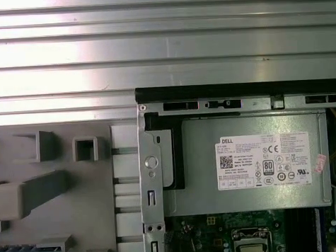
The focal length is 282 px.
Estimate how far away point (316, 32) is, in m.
0.391
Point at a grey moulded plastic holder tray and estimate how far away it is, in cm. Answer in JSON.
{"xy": [27, 195], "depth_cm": 24.8}
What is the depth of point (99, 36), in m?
0.384
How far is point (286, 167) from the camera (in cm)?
22.6
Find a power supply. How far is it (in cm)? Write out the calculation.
Location: (253, 166)
Opposite edges: (184, 166), (319, 156)
Apparent size = sqrt((319 - 184)**2 + (166 - 156)**2) = 135 px
Physical size ~ 11.0 cm
Distance = focal length * physical size / apparent size = 282 * 11.0 / 135 = 23.0 cm
